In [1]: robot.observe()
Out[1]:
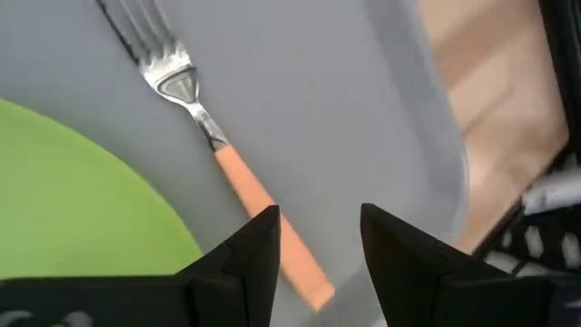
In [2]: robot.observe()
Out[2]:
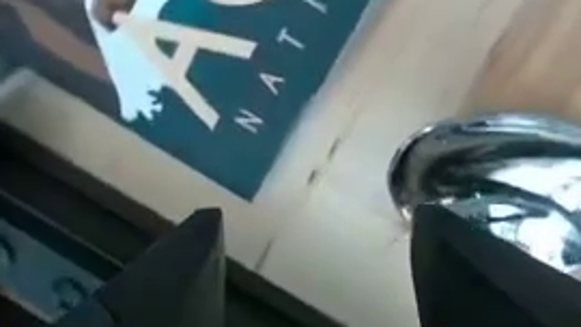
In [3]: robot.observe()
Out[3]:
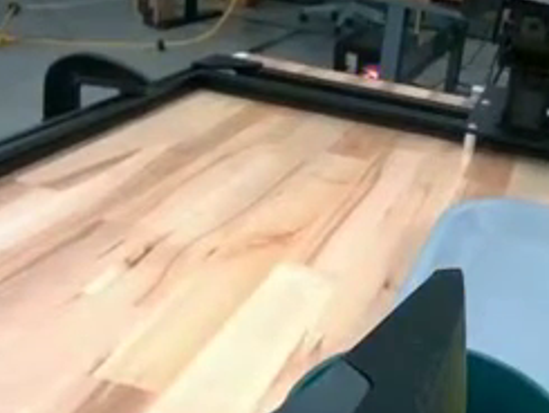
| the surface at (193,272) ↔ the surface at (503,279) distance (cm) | 20.6 |
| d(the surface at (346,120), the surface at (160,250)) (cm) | 34.7 |
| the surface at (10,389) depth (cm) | 37.9 |
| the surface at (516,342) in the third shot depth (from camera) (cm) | 42.2 |
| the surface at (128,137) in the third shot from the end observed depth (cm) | 14.0 |
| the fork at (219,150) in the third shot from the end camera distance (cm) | 15.8 |
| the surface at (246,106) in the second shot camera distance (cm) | 14.4 |
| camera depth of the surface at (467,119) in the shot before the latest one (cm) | 13.6 |
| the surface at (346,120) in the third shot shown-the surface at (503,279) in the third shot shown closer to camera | surface at (503,279) in the third shot shown |
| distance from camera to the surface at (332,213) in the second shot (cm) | 15.4 |
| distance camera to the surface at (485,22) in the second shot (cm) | 12.6 |
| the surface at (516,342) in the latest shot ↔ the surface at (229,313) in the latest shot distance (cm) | 17.1 |
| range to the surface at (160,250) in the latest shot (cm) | 50.9 |
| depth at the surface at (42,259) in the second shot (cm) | 15.2 |
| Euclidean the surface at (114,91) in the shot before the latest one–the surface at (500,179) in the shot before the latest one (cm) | 8.2 |
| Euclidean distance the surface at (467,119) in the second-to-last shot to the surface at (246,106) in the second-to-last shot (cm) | 4.4 |
